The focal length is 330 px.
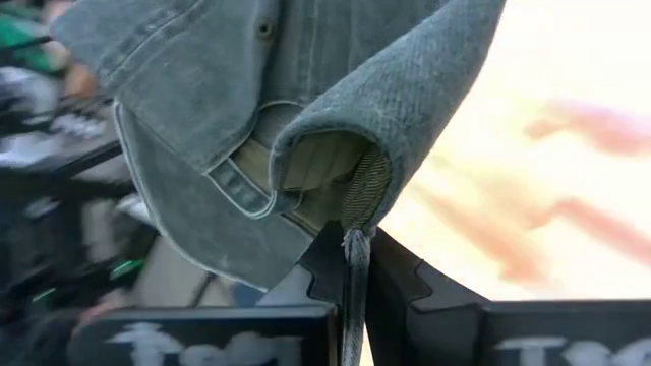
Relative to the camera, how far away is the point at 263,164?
0.15 m

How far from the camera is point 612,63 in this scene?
11.91 inches

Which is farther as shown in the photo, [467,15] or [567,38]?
[567,38]

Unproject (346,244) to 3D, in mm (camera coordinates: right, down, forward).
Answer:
(6, 17, 86)

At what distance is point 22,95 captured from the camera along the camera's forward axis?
1472 millimetres

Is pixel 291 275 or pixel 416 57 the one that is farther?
pixel 416 57

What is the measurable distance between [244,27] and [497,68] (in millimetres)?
318

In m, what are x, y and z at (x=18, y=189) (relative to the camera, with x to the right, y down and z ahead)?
(-0.482, 0.015, 0.518)

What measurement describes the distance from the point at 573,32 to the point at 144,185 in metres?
0.40

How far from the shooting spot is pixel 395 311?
67 mm

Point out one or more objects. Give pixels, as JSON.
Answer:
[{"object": "thin strap", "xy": [351, 280]}]

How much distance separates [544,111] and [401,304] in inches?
13.77

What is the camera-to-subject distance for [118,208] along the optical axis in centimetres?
63.8

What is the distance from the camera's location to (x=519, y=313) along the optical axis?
1.38 inches

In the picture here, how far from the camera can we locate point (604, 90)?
30.3cm

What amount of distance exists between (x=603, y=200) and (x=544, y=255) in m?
0.07

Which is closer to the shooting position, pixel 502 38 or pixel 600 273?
pixel 600 273

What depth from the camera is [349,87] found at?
0.10 m
